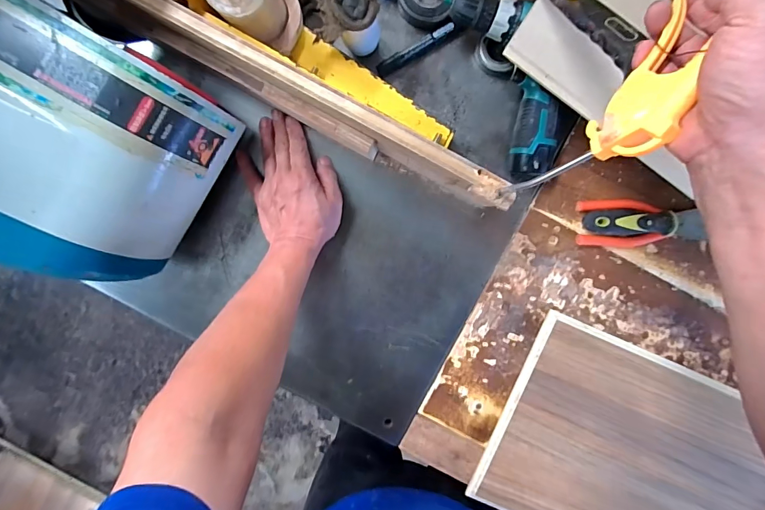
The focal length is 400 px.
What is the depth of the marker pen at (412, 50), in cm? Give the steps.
Opposite edges: (376, 72), (455, 26)
True size parallel to the image plane ≈ 11.6 cm
Apparent size = √((455 - 376)² + (72 - 26)²) = 91 px
Distance from the camera = focal length · true size / apparent size = 400 · 11.6 / 91 = 51.0 cm
